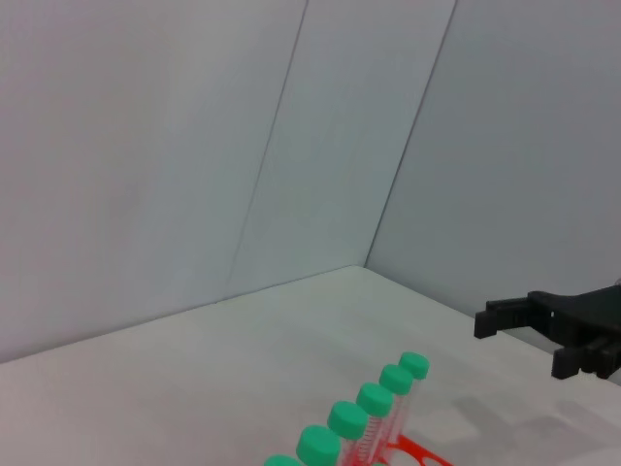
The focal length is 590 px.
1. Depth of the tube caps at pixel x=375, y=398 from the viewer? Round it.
~35 centimetres
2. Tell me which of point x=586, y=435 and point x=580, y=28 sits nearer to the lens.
point x=586, y=435
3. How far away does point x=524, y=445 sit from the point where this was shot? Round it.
~59 centimetres
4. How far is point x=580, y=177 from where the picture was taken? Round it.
~82 centimetres
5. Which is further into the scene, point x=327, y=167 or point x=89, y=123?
point x=327, y=167
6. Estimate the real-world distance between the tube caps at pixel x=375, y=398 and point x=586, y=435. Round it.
~42 centimetres
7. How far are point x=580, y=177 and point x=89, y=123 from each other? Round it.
~66 centimetres
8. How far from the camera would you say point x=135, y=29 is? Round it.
~44 centimetres
